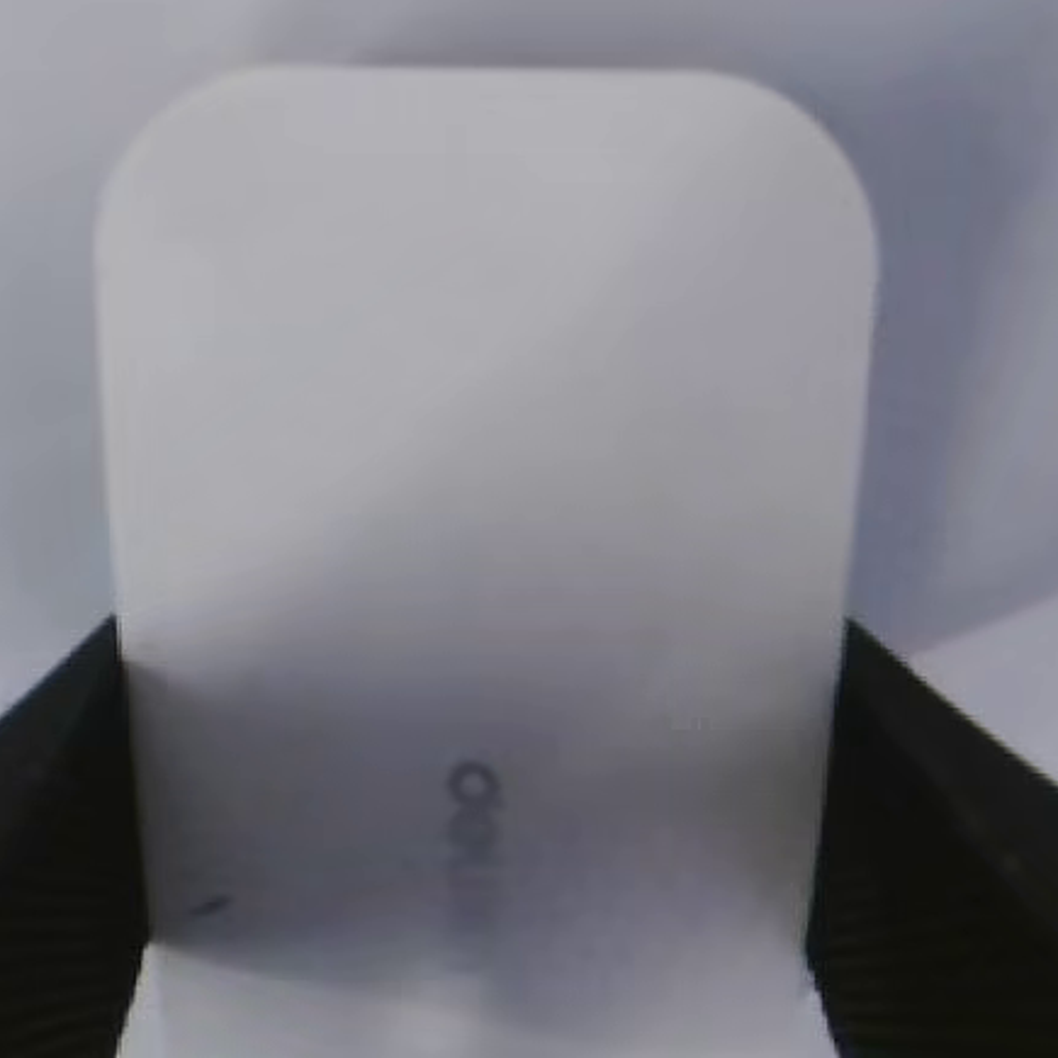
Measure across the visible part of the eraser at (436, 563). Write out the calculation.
True span ~ 6.1 cm
Edges: (115, 563), (847, 563)
Apparent span = 847 - 115 = 732 px
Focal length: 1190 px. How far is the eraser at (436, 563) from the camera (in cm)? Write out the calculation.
Depth = focal length * true span / apparent span = 1190 * 6.1 / 732 = 9.9 cm
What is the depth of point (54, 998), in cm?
8.5
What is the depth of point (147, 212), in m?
0.094
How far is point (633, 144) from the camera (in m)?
0.093
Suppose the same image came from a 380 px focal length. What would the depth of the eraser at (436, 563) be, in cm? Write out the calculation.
Depth = focal length * true span / apparent span = 380 * 6.1 / 732 = 3.2 cm
